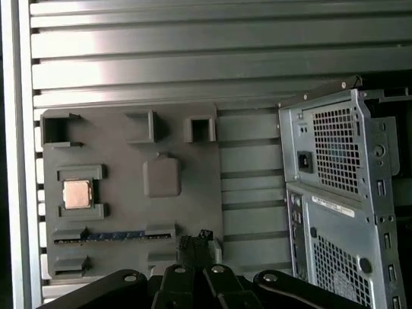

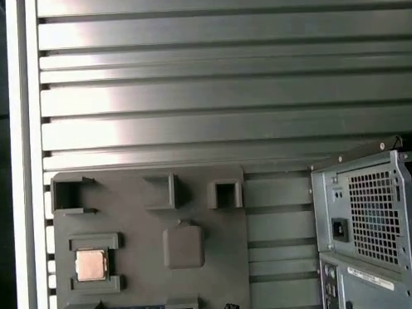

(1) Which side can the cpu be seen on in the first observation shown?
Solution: Left
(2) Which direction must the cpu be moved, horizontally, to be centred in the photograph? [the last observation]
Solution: Right
